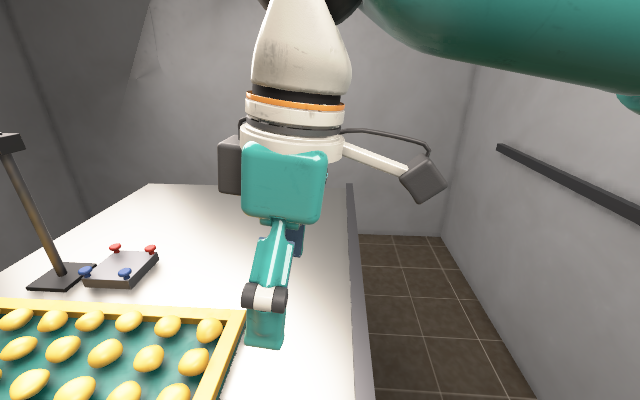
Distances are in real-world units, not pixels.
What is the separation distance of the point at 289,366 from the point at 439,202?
2131mm

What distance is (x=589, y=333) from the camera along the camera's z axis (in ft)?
3.32

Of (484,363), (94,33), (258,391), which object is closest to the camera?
(258,391)

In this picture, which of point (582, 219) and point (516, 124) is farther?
point (516, 124)

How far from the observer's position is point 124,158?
236.4 cm

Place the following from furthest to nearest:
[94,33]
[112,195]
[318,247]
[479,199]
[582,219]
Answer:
[112,195] → [94,33] → [479,199] → [582,219] → [318,247]

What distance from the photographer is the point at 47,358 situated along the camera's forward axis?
48.9cm

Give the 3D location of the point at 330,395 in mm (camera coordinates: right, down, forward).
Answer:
(17, 321, 464)

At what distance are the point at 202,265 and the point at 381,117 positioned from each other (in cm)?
172.3

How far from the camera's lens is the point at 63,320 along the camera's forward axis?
56.6cm

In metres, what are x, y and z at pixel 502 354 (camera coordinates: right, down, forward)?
(0.942, 0.798, 1.456)

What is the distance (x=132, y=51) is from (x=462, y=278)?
2.84 meters

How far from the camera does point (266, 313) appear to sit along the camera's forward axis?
0.17m

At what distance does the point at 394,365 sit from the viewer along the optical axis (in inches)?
55.21

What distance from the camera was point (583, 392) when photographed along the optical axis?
1030 mm

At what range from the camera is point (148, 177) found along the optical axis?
7.952ft

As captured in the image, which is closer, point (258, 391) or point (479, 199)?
point (258, 391)

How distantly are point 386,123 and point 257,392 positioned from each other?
6.424 ft

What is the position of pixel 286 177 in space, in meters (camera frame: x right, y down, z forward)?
(-0.020, -0.013, 0.165)

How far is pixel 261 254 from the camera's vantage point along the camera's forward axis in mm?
179

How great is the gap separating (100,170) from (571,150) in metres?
3.17

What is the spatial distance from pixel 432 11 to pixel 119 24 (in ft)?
8.44

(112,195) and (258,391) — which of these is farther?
(112,195)
